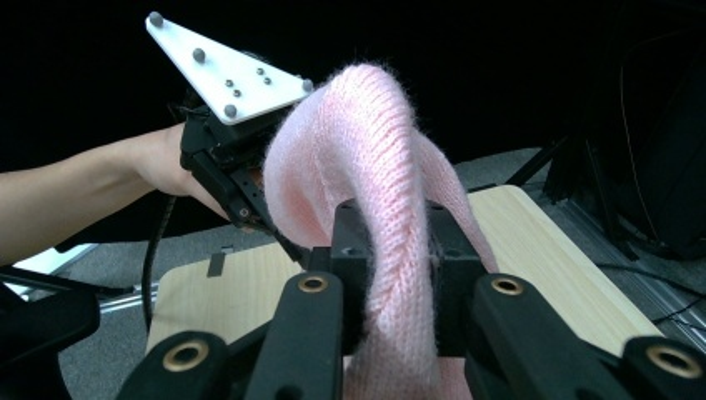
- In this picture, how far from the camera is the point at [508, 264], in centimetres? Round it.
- 49 centimetres
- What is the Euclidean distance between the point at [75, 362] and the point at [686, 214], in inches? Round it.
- 79 inches
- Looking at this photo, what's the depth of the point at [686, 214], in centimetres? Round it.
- 111 centimetres
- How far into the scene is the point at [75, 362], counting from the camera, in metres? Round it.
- 1.17 metres
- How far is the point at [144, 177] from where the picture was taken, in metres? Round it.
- 0.30 metres
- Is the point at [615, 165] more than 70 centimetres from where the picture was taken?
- Yes
